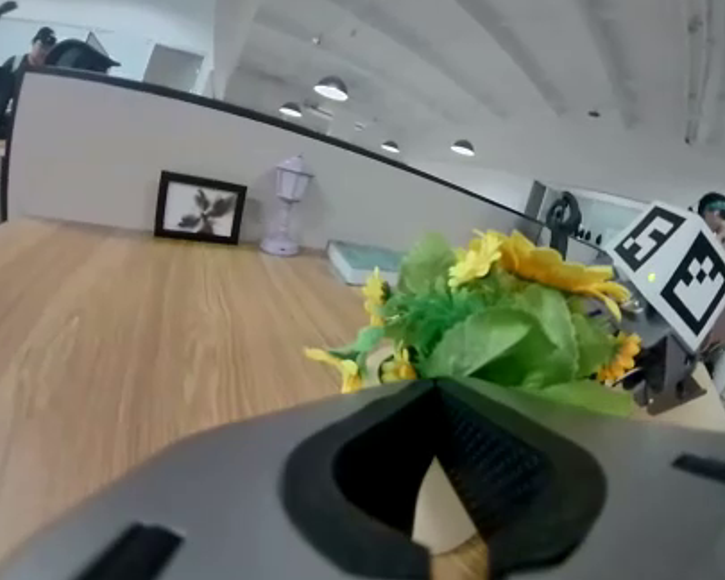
<question>Estimate the distance that separates pixel (577, 135) and pixel (391, 25). Measure in feet. Just the number.</question>
<answer>13</answer>
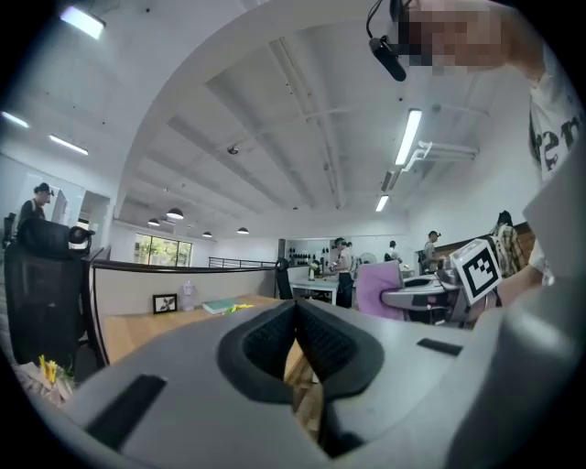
<question>Estimate the distance that separates pixel (314, 117) and pixel (380, 286). Measure in feet. Just the number.</question>
<answer>8</answer>
